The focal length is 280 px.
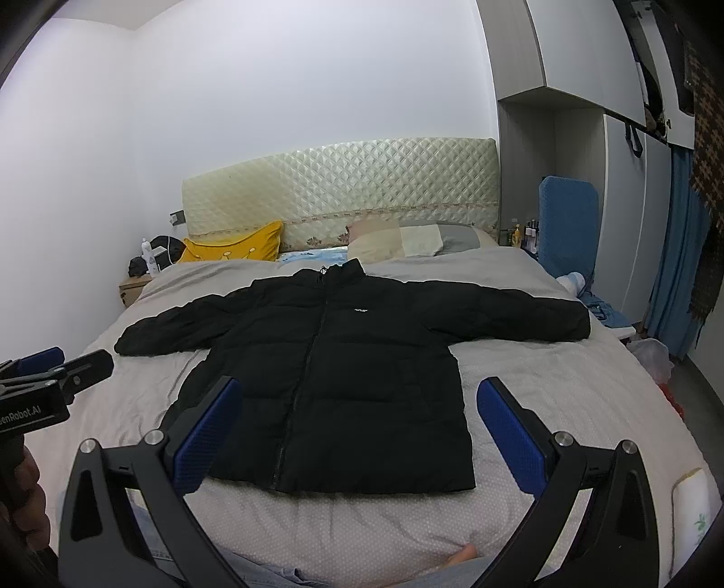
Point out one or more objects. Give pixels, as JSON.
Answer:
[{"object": "plastic bag", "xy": [655, 357]}]

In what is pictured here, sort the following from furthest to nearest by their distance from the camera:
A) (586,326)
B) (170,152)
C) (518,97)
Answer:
(170,152) → (518,97) → (586,326)

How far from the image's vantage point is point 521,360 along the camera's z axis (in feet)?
1.687

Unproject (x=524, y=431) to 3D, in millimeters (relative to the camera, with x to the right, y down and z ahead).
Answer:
(54, 43, 72)

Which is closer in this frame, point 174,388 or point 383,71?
point 174,388

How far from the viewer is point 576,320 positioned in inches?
21.17

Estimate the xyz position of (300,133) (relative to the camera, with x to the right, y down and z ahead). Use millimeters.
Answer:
(-304, -862, 1250)

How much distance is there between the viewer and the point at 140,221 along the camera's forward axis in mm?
1449

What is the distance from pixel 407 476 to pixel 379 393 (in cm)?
16.4

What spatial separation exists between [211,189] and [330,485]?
154.4 cm

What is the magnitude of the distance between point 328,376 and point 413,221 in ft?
3.352

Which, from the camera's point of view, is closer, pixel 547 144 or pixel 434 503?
pixel 434 503

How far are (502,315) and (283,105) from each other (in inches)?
55.81

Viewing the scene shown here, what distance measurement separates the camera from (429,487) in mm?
286

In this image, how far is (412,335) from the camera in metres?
0.592

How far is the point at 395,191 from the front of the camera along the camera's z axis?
1.283m

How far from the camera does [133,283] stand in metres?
1.259

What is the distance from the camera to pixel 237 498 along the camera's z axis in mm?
314
